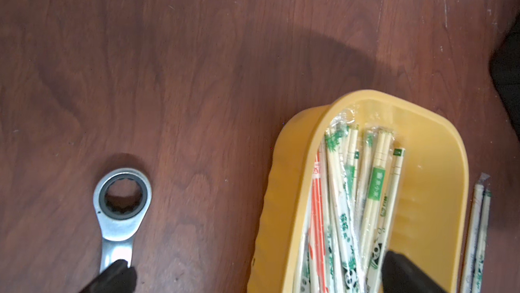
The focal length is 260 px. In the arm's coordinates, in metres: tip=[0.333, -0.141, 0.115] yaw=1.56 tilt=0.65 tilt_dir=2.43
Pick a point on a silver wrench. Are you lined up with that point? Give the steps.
Silver wrench: pixel (120, 224)
Spot straight below the gripper: (201, 189)
Gap right in the picture ≈ -0.050 m
Gap up in the picture ≈ -0.011 m
Picture right, in the arm's axes = (cos(yaw), sin(yaw)) = (cos(1.56), sin(1.56)) = (0.011, 1.000)
Picture up, in the arm's axes = (-sin(yaw), cos(yaw)) = (-1.000, 0.011)
Move = gap right · picture right + gap up · picture up = -0.050 · (0.011, 1.000) + (-0.011) · (-1.000, 0.011) = (0.010, -0.050) m
New position = tip + move = (0.333, -0.141) + (0.010, -0.050) = (0.343, -0.191) m
Distance to move = √(0.010² + (-0.050)²) = 0.051 m
Lined up (within 0.02 m)? 0.051 ≥ 0.02, so no
